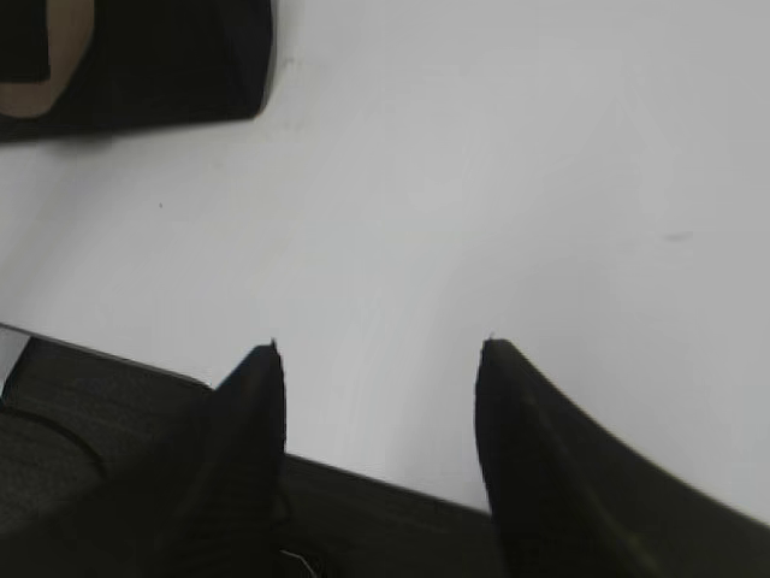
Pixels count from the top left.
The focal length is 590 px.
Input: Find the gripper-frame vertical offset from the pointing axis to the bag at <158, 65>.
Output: Up: 3.5 cm.
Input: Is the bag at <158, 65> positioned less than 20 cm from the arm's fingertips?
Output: No.
